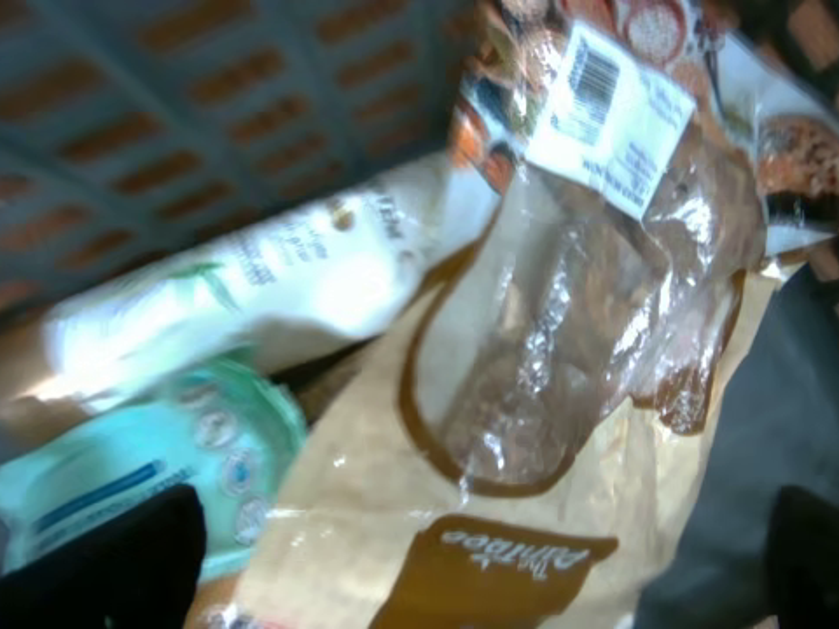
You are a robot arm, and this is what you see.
Operator: If the gripper was sweeping leftward in the camera view to line up with the wipes pack at [161, 462] and stopped now, which describes its error, overshot or stopped short?
Options: stopped short | overshot
Robot: stopped short
Operator: After a horizontal flip of this frame, like a selfie preview, where would the bread bag at [579, 297] appear: left or right?
Options: right | left
Robot: left
Operator: If a visual-servo error is the wipes pack at [161, 462]'s pixel position minus the barcode label at [612, 105]'s, does the x part of that error point left or right?
Options: left | right
Robot: left
